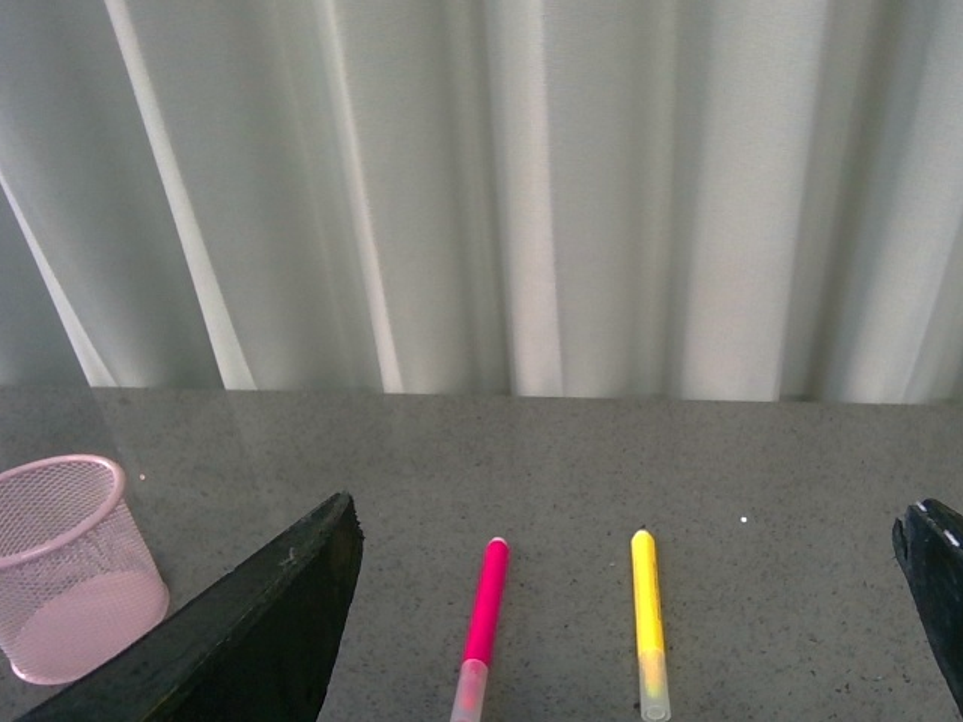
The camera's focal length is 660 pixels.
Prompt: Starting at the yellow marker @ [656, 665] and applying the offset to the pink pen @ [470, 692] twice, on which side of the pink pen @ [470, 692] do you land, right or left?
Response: left

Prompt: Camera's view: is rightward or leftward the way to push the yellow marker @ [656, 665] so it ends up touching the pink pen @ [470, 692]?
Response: leftward

